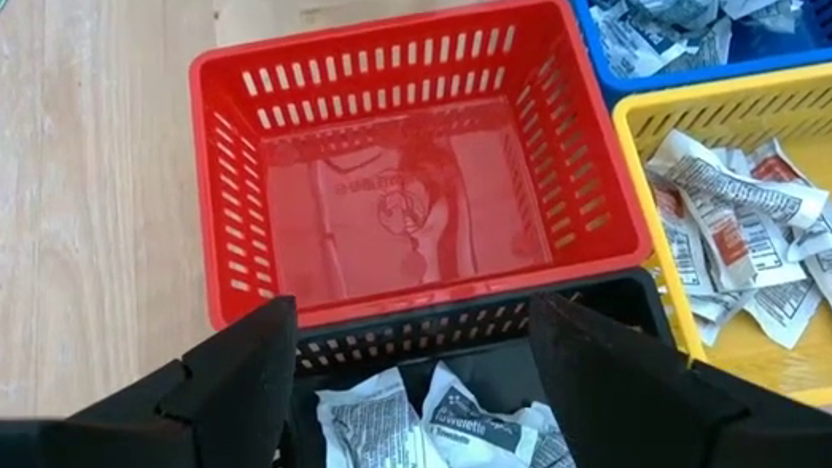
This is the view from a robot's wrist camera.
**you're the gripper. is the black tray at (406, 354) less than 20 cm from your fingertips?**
yes

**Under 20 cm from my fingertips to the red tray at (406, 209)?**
yes

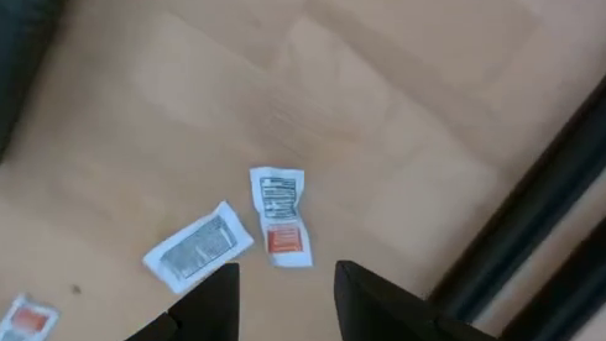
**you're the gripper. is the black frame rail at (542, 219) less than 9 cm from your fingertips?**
no

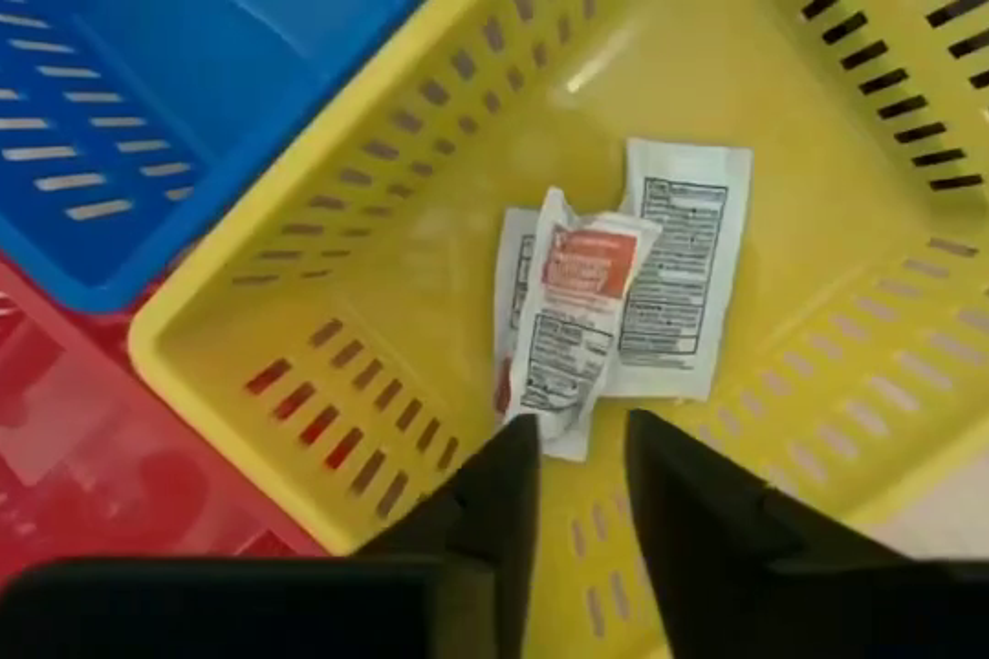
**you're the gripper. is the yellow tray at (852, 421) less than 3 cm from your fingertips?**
no

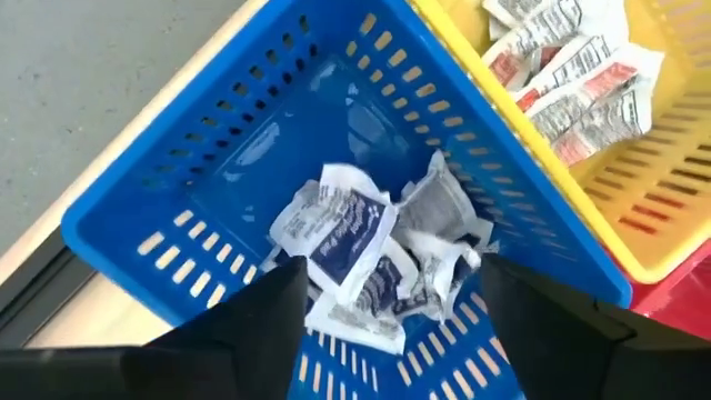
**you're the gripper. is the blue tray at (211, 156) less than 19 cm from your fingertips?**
yes

